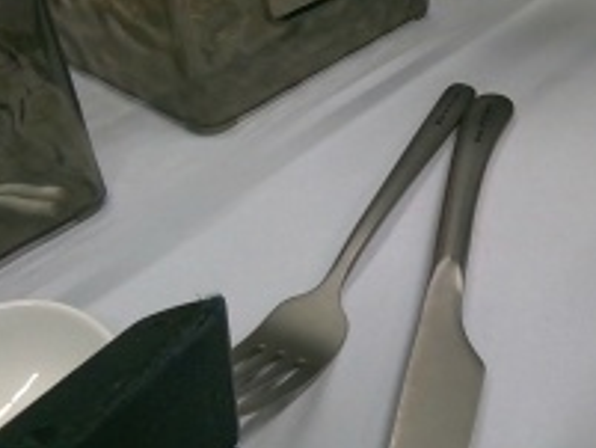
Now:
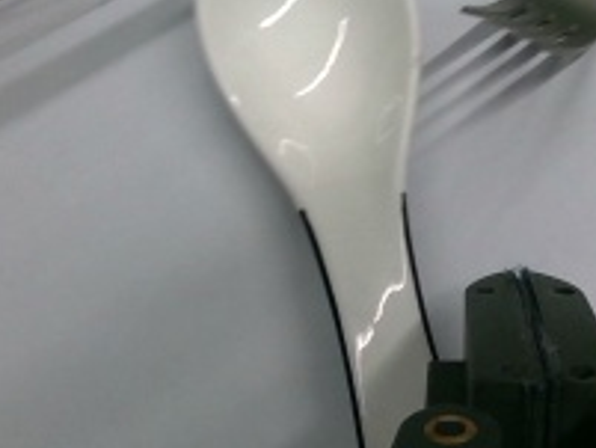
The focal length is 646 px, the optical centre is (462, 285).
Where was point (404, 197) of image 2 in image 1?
out of view
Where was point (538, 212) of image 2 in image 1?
out of view
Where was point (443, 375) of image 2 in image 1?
out of view
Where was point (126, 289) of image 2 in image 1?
out of view
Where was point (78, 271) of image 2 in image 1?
out of view
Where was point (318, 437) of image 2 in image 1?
out of view
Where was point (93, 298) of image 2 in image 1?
out of view
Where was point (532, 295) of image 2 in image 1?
out of view
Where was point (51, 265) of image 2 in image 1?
out of view
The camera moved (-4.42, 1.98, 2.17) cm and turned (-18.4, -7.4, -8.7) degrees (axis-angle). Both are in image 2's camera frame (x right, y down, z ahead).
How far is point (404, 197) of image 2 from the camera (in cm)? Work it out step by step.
In image 1: out of view, so can't triangulate
Depth ≈ 12.9 cm
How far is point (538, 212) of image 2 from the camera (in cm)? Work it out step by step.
In image 1: out of view, so can't triangulate
Depth ≈ 13.2 cm
